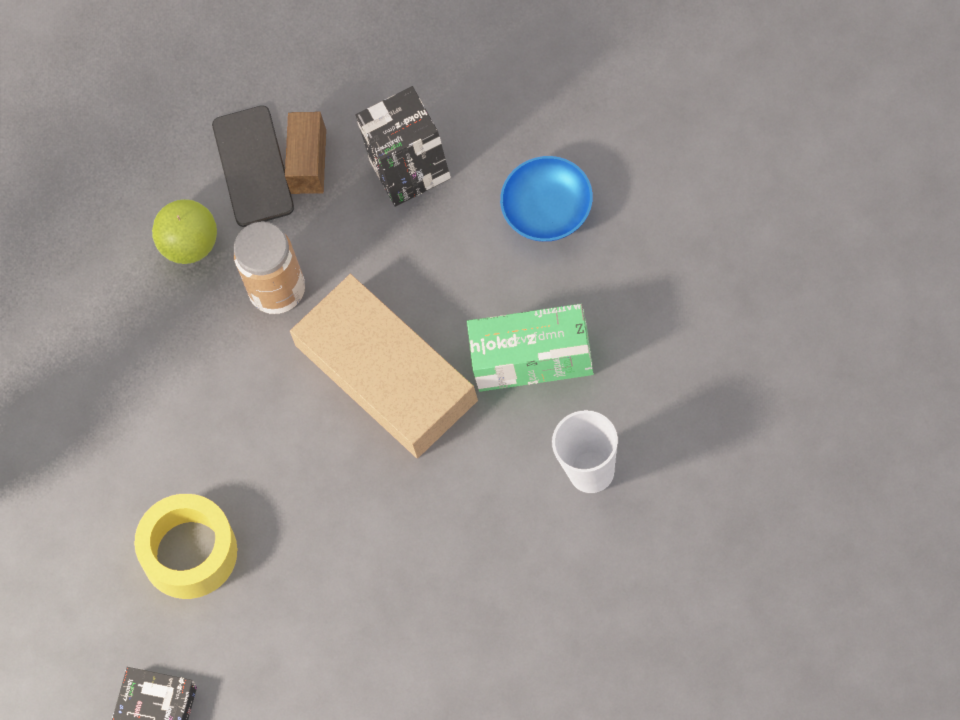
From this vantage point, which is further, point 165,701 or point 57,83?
point 57,83

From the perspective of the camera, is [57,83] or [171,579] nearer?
[171,579]

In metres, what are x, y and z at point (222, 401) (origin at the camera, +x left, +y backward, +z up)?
(0.301, -4.812, -0.049)

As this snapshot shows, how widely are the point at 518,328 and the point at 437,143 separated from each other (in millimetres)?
242

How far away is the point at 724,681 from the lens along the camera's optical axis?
181.98 inches

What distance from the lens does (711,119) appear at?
488.1 centimetres

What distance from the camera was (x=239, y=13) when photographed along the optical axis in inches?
196.81

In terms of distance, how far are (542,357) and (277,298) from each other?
326 mm

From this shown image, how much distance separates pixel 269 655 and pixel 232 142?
0.644 metres

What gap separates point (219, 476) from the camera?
4778 millimetres

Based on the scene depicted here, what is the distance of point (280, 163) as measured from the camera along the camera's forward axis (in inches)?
193.28

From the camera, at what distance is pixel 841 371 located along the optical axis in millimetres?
4745

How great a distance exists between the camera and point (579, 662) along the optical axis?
4.648m

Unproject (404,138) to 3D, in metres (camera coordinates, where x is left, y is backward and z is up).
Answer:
(0.087, -4.763, 0.256)

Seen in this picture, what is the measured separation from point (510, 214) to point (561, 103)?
0.529 feet

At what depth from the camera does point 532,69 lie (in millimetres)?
4930

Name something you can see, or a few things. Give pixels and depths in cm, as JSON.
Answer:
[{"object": "bowl", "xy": [546, 198], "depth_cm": 486.1}, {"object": "block", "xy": [305, 152], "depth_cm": 486.1}]
